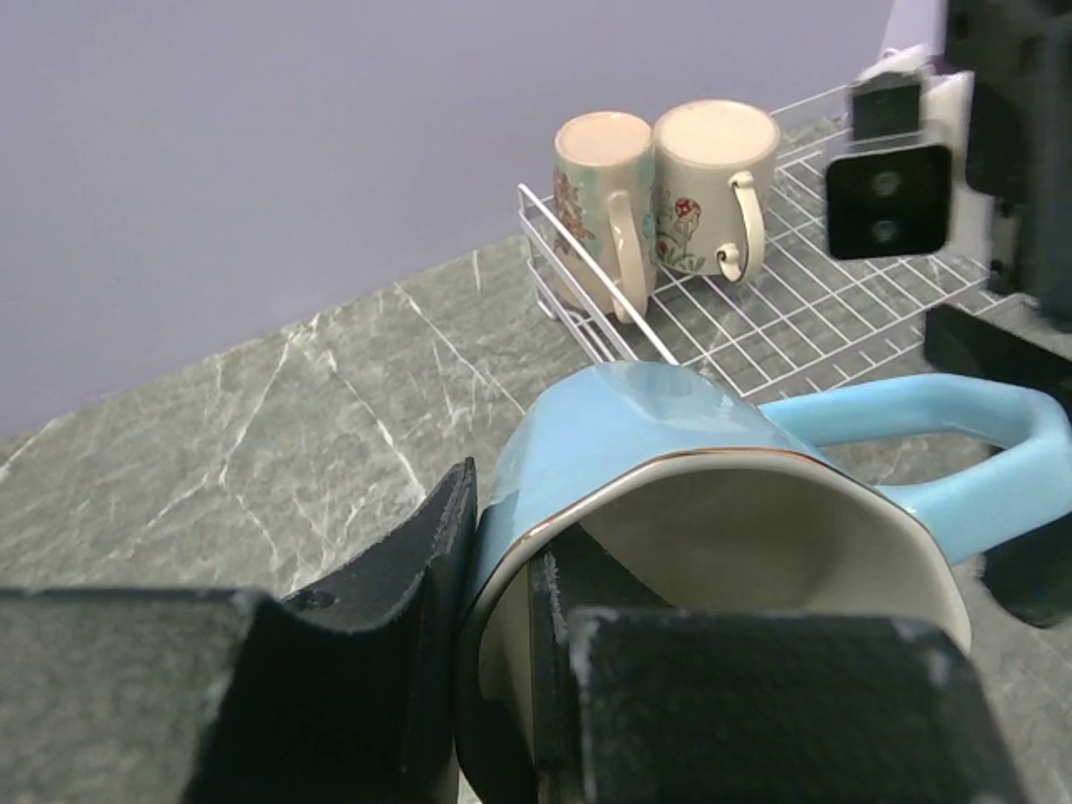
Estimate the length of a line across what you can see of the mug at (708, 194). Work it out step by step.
True size ≈ 14.4 cm
Opposite edges: (697, 273), (722, 101)
Apparent size = √((722 − 697)² + (273 − 101)²) = 174 px
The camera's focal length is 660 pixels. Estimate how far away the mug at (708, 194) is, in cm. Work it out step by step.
Depth = focal length × true size ÷ apparent size = 660 × 14.4 ÷ 174 = 54.6 cm
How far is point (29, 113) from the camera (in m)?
0.458
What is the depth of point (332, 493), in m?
0.542
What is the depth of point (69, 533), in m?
0.542
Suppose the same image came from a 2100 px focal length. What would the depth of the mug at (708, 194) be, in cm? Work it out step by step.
Depth = focal length × true size ÷ apparent size = 2100 × 14.4 ÷ 174 = 173.8 cm
